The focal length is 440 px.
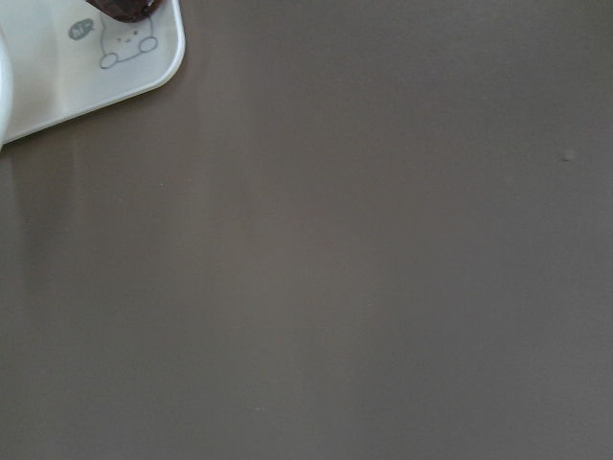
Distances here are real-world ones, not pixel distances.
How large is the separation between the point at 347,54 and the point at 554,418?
27.4 cm

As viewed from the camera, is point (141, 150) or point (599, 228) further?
point (141, 150)

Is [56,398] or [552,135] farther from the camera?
[56,398]

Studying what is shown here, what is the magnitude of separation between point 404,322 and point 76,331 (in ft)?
0.935

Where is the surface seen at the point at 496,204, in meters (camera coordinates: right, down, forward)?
(0.121, -0.015, 0.283)

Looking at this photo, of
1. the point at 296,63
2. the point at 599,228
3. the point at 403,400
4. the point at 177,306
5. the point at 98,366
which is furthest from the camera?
the point at 98,366

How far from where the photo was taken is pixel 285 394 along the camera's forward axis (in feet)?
1.074

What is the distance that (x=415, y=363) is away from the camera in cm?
29.9

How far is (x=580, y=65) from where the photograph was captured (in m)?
0.268

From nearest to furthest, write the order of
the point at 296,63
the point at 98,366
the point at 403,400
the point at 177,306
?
the point at 403,400, the point at 296,63, the point at 177,306, the point at 98,366

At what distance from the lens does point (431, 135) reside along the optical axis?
0.296m

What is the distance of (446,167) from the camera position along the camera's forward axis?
0.293m

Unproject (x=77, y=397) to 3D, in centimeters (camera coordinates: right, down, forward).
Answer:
(-20.3, 14.8, 38.8)

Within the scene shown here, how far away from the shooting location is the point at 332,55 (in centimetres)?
31.8

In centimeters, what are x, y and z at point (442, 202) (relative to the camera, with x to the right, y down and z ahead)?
(9.0, -1.7, 29.4)

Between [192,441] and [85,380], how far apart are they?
4.45 inches

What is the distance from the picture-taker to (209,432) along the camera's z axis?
34.7 cm

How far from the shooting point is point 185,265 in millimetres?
355

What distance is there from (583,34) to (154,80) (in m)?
0.305

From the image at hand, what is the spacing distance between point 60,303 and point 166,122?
18.9cm

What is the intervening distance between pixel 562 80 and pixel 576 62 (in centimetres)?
1.2

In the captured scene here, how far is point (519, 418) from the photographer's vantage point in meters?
0.278

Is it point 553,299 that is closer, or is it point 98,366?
point 553,299
